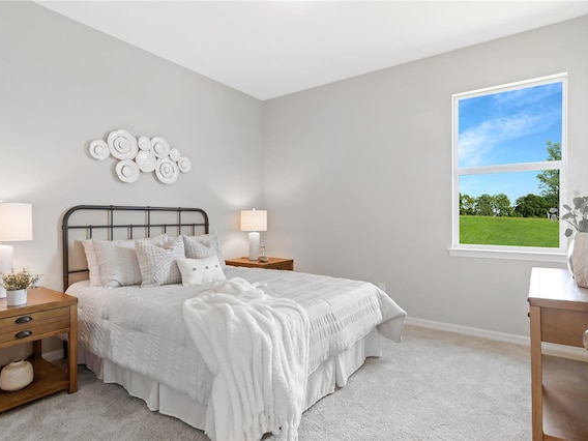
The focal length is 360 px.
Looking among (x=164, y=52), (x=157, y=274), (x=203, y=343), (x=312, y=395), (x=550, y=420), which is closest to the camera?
(x=550, y=420)

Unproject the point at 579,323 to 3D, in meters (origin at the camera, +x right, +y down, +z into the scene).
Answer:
(1.06, 0.38, 1.32)

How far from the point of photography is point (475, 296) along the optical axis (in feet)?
11.4

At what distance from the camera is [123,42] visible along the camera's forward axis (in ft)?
11.0

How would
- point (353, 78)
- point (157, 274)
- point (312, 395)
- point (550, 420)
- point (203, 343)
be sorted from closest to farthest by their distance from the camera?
point (550, 420), point (203, 343), point (312, 395), point (157, 274), point (353, 78)

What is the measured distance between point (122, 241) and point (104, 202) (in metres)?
0.46

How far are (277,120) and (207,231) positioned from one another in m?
1.83

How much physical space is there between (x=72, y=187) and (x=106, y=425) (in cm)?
195

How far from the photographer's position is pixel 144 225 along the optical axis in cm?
355

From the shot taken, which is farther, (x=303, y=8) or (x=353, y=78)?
(x=353, y=78)

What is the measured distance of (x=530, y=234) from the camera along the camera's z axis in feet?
11.0

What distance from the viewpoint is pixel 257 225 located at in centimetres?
443

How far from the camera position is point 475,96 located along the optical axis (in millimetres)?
3561

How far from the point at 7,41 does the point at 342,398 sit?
3.47m

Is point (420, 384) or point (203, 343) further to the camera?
point (420, 384)

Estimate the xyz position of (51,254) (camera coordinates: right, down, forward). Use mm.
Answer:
(-1962, 272, 2866)

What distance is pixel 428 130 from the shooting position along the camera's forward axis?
3703 millimetres

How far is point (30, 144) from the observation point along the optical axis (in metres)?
2.75

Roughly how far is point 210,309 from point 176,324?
0.75 feet

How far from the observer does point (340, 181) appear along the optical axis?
4308 mm

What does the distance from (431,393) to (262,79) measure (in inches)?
143

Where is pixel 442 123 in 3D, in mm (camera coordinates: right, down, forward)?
(1509, -982, 3624)

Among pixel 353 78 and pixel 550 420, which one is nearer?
pixel 550 420
